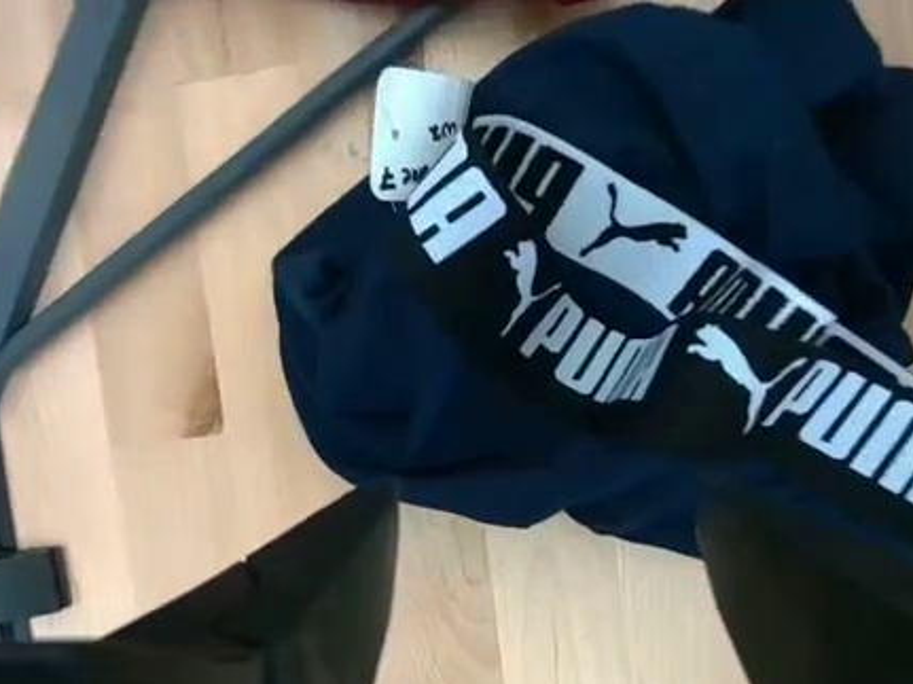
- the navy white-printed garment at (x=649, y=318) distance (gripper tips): 12.7 cm
